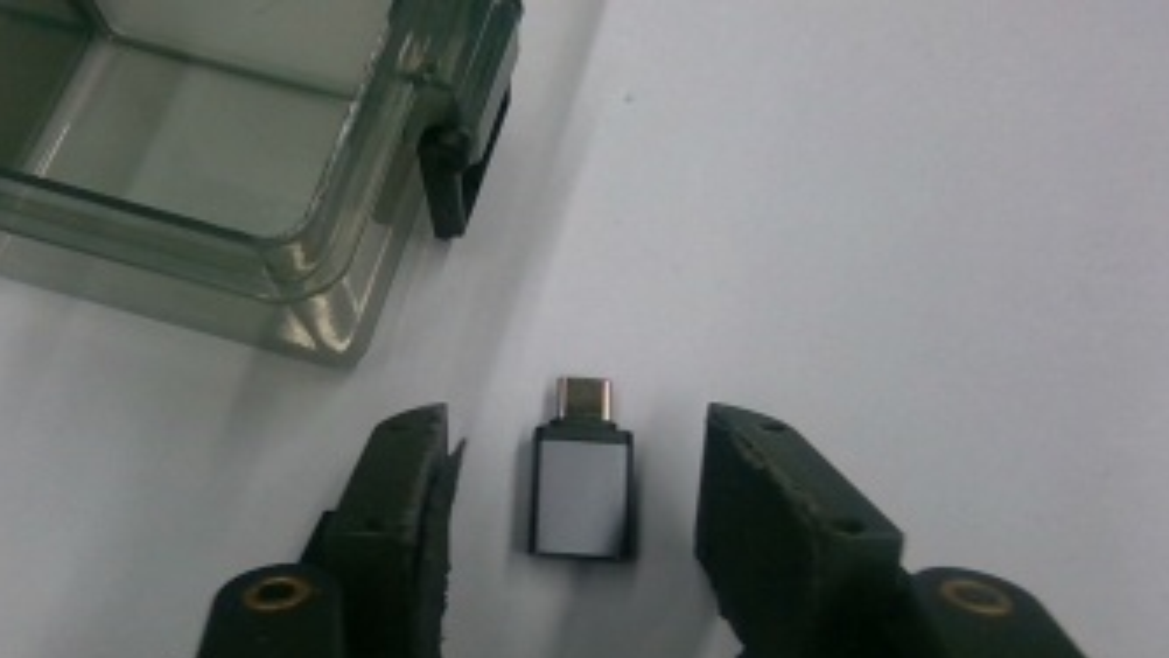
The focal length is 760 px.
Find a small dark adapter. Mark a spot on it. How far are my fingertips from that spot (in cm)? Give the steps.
Where the fingertips would meet: at (576, 470), depth: about 11.4 cm
Small dark adapter: at (579, 446), depth: about 11.1 cm
Forward = object depth - fingertip depth = 11.1 - 11.4 = -0.3 cm
Right of the fingertips: about 0.0 cm
Down from the fingertips: about -0.4 cm
Distance = sqrt(forward^2 + right^2 + down^2) = sqrt((-0.3)^2 + 0.0^2 + (-0.4)^2) = 0.5 cm
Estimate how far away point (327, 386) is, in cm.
11.9
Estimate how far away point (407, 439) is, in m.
0.088
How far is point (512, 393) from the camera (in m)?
0.120
